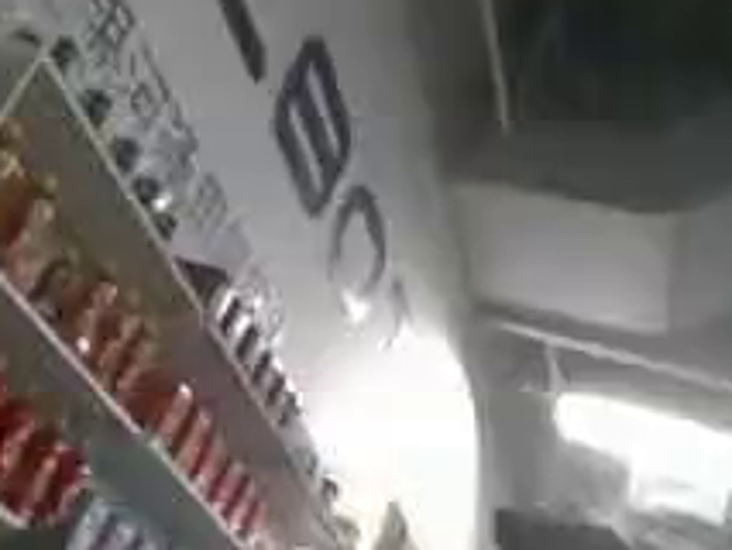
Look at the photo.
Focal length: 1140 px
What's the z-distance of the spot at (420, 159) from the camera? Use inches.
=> Close to 195.0in.
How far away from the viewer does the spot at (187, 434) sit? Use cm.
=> Its depth is about 286.6cm.
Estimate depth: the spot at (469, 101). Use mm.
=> Maybe 5365mm.
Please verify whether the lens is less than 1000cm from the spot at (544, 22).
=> yes
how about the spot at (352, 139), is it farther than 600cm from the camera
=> no
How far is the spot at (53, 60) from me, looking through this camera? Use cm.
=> About 196.9cm from the camera.
